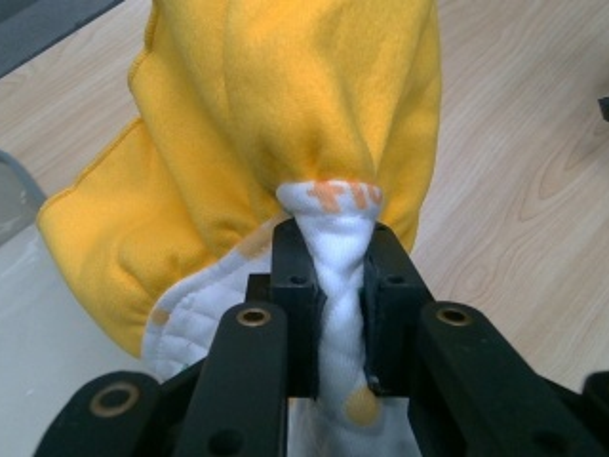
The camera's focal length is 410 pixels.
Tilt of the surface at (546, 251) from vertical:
90°
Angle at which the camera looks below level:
66°
